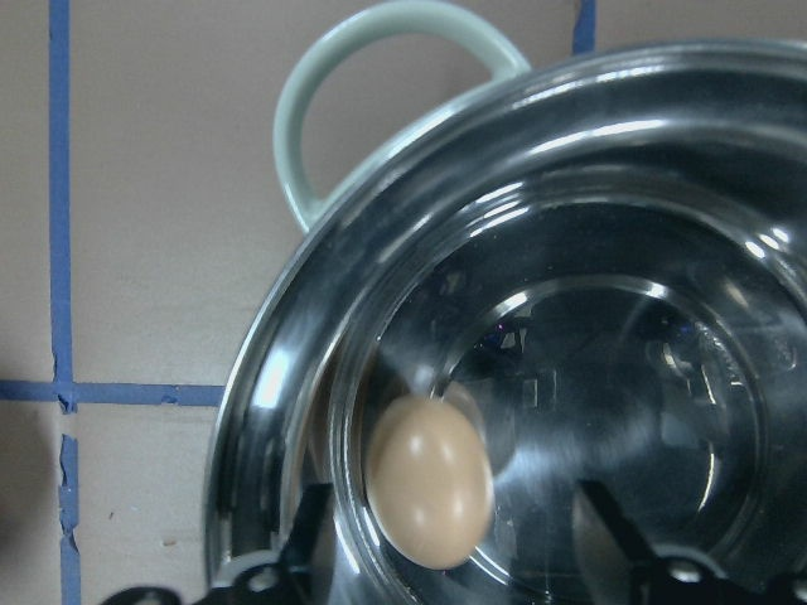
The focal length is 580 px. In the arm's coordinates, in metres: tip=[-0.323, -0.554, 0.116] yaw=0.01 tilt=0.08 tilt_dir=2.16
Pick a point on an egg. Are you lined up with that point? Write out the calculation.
Egg: at (426, 469)
Where the gripper would land: (449, 474)
Gap right in the image ≈ -0.007 m
Gap up in the image ≈ 0.002 m
Image right, in the arm's axes = (cos(yaw), sin(yaw)) = (cos(0.01), sin(0.01)) = (1.000, 0.010)
Image up, in the arm's axes = (-sin(yaw), cos(yaw)) = (-0.010, 1.000)
Move = gap right × image right + gap up × image up = -0.007 × (1.000, 0.010) + 0.002 × (-0.010, 1.000) = (-0.007, 0.002) m
New position = tip + move = (-0.323, -0.554) + (-0.007, 0.002) = (-0.330, -0.552) m
Distance to move = √((-0.007)² + 0.002²) = 0.007 m
Lined up (within 0.02 m)? 0.007 < 0.02, so yes
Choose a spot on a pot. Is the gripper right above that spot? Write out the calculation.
Pot: at (573, 248)
Where the gripper would land: (449, 474)
Gap right in the image ≈ 0.047 m
Gap up in the image ≈ 0.077 m
Image right, in the arm's axes = (cos(yaw), sin(yaw)) = (cos(0.01), sin(0.01)) = (1.000, 0.010)
Image up, in the arm's axes = (-sin(yaw), cos(yaw)) = (-0.010, 1.000)
Move = gap right × image right + gap up × image up = 0.047 × (1.000, 0.010) + 0.077 × (-0.010, 1.000) = (0.046, 0.077) m
New position = tip + move = (-0.323, -0.554) + (0.046, 0.077) = (-0.277, -0.477) m
Distance to move = √(0.046² + 0.077²) = 0.090 m
Lined up (within 0.02 m)? 0.090 ≥ 0.02, so no
